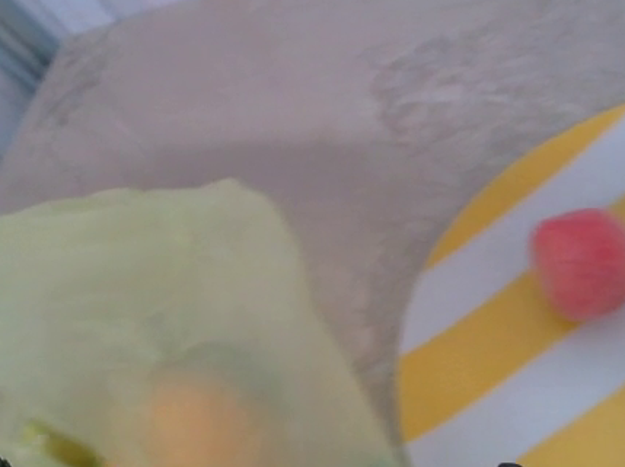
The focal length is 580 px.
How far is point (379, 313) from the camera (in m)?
0.30
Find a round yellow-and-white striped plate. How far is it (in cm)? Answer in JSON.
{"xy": [599, 403], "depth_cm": 22.4}
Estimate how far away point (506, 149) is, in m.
0.30
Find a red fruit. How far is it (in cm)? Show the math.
Location: (589, 258)
Edges: (573, 211), (606, 311)
Span in the image = √((606 − 573)² + (311 − 211)²) = 105 px
True span ≈ 4.1 cm
Distance = focal length × true span ÷ span in the image = 580 × 4.1 ÷ 105 = 22.6 cm
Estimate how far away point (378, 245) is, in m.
0.32
